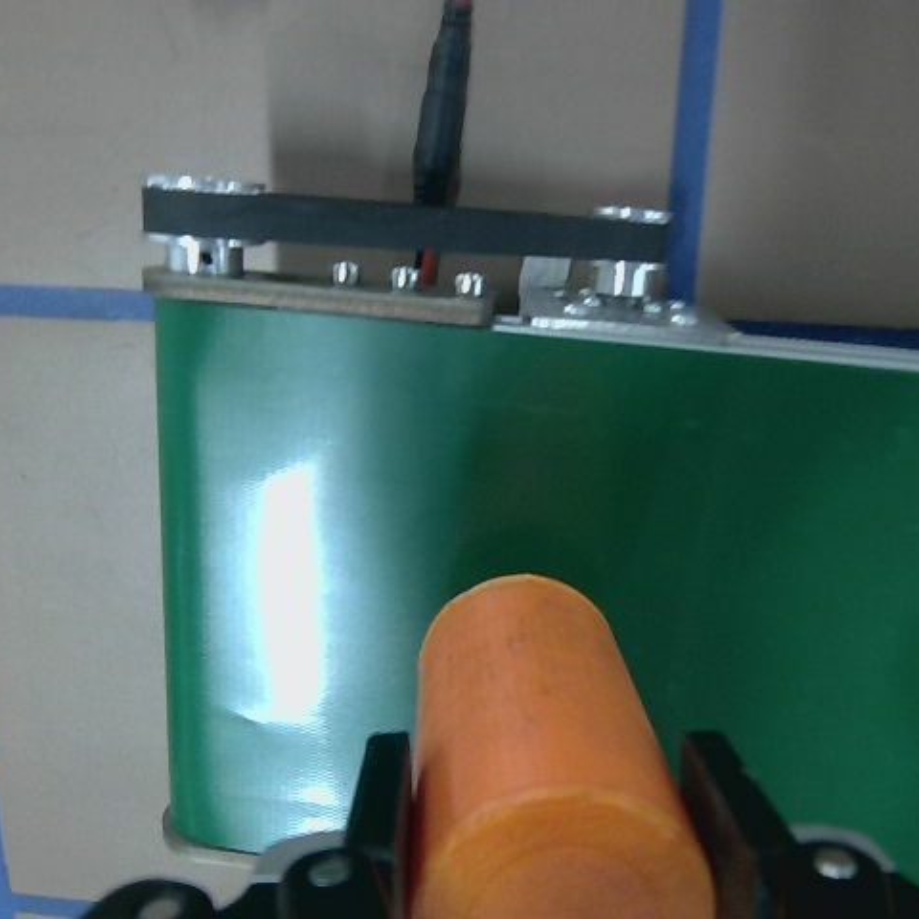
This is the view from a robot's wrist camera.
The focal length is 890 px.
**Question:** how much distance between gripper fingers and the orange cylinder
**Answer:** 1.3 inches

